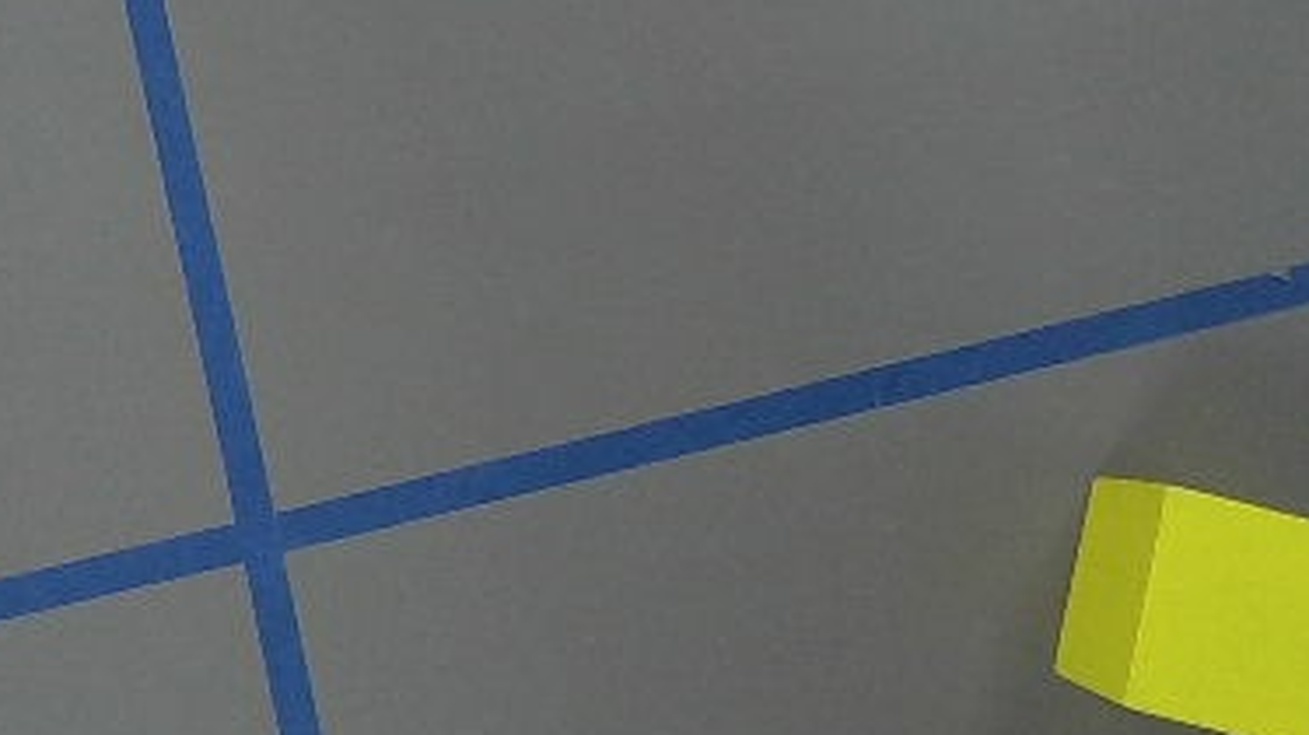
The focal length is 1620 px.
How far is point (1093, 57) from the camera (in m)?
0.423
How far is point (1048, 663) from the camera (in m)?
0.404
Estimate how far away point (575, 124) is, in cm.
42.3
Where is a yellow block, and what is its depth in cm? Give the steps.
Location: (1223, 614)
Edge pixels: (1194, 722), (1247, 504)
Span in pixels = sqrt((1247 - 1194)^2 + (722 - 504)^2) = 224 px
Real span ≈ 4.9 cm
Distance from the camera = focal length * real span / span in pixels = 1620 * 4.9 / 224 = 35.4 cm
